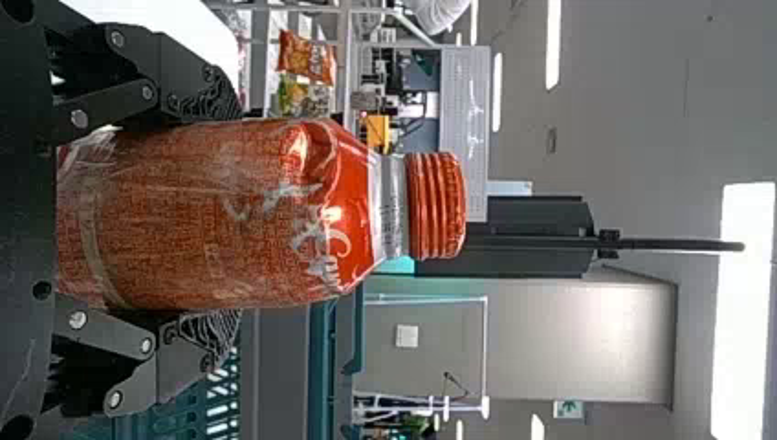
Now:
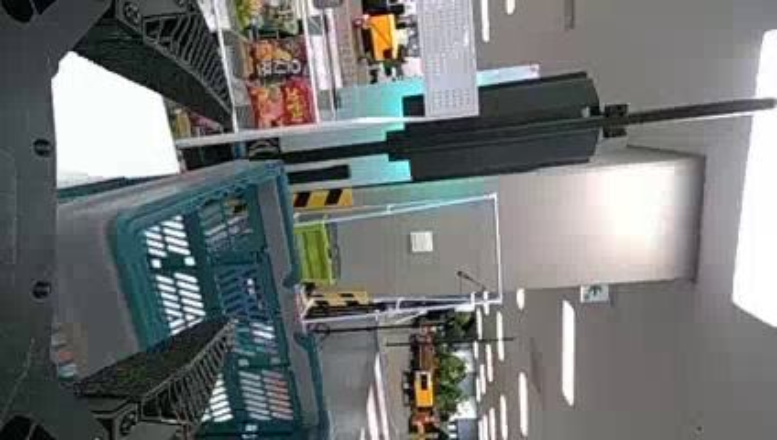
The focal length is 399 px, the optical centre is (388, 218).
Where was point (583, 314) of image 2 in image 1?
[554, 430]
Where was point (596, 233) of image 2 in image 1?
[578, 347]
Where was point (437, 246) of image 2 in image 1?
[422, 343]
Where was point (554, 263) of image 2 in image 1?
[537, 373]
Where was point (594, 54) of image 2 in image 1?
[574, 178]
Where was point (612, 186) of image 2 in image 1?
[595, 302]
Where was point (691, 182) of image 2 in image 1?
[666, 307]
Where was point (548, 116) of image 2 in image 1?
[550, 231]
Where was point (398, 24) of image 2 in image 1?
[391, 124]
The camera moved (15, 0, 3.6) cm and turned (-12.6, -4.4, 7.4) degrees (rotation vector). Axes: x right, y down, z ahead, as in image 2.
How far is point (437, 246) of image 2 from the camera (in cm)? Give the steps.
Same point in image 1: (422, 343)
Lens distortion: small
Without the rotation = (422, 343) rotated by (12.6, 4.4, -7.4) degrees = (461, 245)
Parallax in x = 461 - 437 = 24 px
Pixels from centre = 461 - 388 = 73 px
Depth = (focal length * move right - pixels from centre * move ahead) / parallax = (399 * 15 - 73 * 3.6) / 24 = (5985 - 262.8) / 24 = 5722.2 / 24 = 238.4 cm
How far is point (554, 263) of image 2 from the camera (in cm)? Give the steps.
Same point in image 1: (537, 373)
Lens distortion: small
Without the rotation = (537, 373) rotated by (12.6, 4.4, -7.4) degrees = (577, 261)
Parallax in x = 577 - 554 = 23 px
Pixels from centre = 577 - 388 = 189 px
Depth = (focal length * move right - pixels from centre * move ahead) / parallax = (399 * 15 - 189 * 3.6) / 23 = (5985 - 680.4) / 23 = 5304.6 / 23 = 230.6 cm
